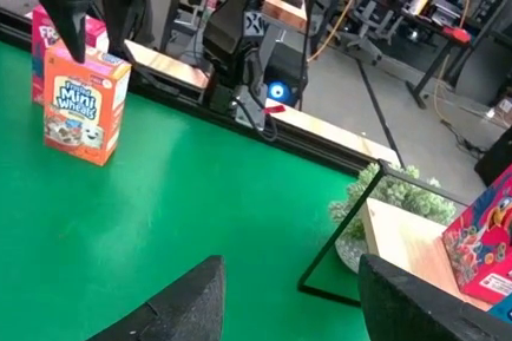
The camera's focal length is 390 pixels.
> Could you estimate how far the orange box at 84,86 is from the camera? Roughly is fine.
I'd estimate 40 cm.
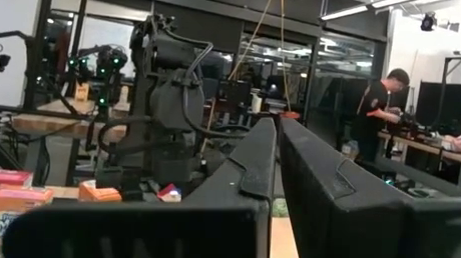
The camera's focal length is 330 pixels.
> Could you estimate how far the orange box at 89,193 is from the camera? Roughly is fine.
I'd estimate 45 cm.
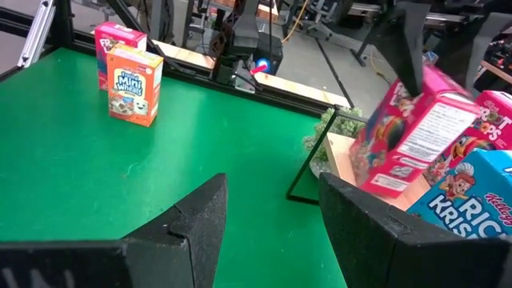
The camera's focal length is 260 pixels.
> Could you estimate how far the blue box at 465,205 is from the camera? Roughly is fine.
I'd estimate 15 cm.
